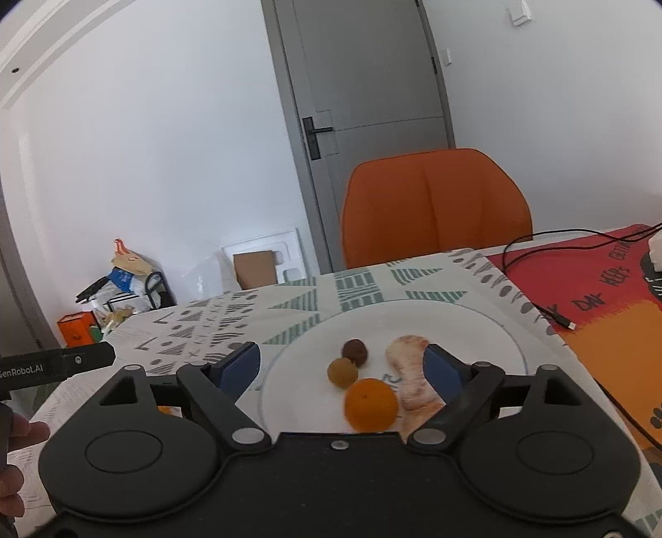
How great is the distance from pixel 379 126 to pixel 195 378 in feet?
5.44

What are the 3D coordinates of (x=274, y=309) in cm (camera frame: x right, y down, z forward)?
(-9.3, 5.0, 43.1)

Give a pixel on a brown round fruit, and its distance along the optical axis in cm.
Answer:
(355,351), 28.1 cm

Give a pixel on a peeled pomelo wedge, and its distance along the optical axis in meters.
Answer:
[408,368], 0.248 meters

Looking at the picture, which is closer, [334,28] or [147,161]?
[334,28]

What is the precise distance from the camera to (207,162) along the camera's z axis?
153.3 centimetres

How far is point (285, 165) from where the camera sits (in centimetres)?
156.8

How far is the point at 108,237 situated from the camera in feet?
5.38

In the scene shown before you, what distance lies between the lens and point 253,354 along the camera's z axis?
12.1cm

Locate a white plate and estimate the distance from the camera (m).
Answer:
[476, 331], 0.252 m

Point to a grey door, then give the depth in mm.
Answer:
(364, 124), 1496 mm

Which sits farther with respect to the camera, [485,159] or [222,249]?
[222,249]

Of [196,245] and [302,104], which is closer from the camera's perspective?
[302,104]

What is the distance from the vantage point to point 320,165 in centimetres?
157.0

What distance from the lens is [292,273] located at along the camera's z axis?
5.785 ft

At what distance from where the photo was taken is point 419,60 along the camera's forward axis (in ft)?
4.45

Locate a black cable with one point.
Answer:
(538, 306)

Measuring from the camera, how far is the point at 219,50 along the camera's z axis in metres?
1.28

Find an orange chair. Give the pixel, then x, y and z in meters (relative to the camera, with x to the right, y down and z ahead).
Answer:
(435, 207), at (0.237, -0.167, 0.738)

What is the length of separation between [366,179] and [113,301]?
1.84 metres

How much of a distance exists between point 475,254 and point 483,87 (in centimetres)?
104.3

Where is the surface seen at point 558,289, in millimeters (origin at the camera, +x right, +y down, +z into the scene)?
(288, 20, 334)

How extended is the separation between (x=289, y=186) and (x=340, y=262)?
51.6 cm
